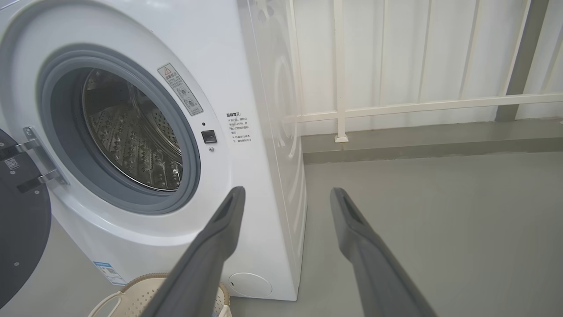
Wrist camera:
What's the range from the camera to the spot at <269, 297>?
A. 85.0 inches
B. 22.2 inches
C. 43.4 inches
B. 22.2 inches
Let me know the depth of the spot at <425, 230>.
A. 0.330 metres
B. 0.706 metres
B. 0.706 metres
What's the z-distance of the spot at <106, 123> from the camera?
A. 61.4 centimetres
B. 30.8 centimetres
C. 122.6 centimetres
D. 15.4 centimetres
A. 61.4 centimetres
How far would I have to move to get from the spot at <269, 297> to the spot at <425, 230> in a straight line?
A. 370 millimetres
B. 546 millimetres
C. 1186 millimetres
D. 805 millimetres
B. 546 millimetres
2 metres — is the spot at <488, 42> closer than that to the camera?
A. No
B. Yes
B. Yes
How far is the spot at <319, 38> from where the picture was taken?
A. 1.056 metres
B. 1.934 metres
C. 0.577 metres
A. 1.056 metres
